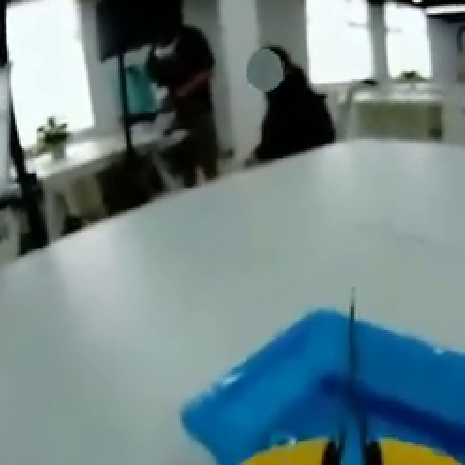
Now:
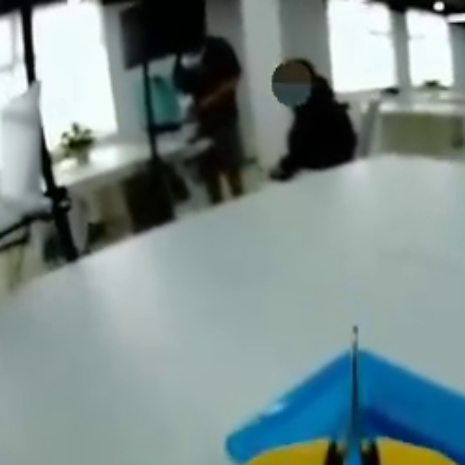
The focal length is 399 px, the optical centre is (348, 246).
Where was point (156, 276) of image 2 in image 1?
[129, 258]
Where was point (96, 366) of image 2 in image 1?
[63, 348]
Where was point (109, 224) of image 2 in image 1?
[87, 217]
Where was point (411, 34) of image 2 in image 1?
[389, 26]
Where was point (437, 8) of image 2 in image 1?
[416, 0]
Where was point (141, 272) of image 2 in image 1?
[114, 255]
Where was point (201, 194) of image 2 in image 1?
[177, 185]
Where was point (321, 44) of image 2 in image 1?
[298, 35]
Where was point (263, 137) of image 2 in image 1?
[239, 130]
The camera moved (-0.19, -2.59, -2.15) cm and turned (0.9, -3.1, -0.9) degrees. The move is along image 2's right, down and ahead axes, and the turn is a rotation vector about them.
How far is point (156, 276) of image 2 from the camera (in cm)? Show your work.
In image 1: (129, 258)
Lens distortion: too large to triangulate
Estimated depth ≈ 55.0 cm
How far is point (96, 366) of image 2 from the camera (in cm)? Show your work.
In image 1: (63, 348)
Lens distortion: too large to triangulate
Estimated depth ≈ 35.6 cm
